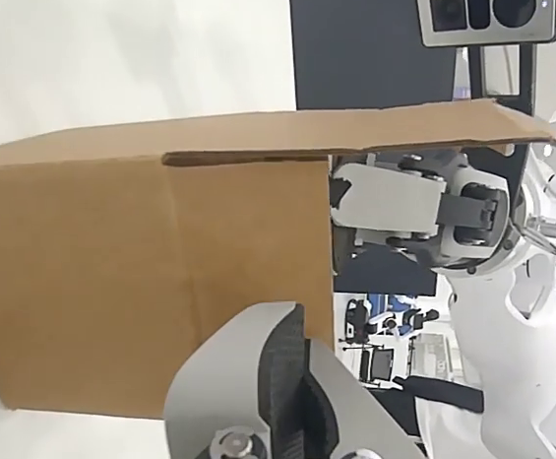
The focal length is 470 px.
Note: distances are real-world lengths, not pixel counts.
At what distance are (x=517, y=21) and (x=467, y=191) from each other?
8.1 centimetres

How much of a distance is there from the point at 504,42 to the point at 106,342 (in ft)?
0.713

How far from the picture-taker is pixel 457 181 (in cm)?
20.9

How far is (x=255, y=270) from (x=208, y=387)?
35 millimetres

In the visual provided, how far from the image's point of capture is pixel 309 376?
0.111 m

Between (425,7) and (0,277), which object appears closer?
(0,277)

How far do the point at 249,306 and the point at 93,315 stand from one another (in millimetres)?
51

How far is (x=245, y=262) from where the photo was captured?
0.118m

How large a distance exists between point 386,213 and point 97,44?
14.8cm

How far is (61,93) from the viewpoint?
0.675 feet

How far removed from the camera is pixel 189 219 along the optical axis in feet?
0.385

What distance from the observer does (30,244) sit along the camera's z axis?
5.15 inches

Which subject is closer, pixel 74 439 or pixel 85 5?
pixel 74 439

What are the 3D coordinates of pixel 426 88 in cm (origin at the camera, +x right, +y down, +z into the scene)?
(31.2, -29.1, 106.4)

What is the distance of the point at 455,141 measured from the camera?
0.387ft

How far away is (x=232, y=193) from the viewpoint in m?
0.113

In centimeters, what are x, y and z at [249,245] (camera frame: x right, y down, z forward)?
(-0.7, 0.4, 11.6)

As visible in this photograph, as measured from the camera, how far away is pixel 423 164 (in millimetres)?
212

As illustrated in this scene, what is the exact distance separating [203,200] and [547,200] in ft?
0.890

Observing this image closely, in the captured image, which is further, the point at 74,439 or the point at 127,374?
the point at 74,439

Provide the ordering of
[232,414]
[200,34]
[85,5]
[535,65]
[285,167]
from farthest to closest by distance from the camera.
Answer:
[200,34]
[535,65]
[85,5]
[285,167]
[232,414]

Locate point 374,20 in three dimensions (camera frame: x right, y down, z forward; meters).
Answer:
(0.195, -0.412, 1.051)

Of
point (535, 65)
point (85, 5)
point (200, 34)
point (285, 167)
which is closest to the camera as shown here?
point (285, 167)
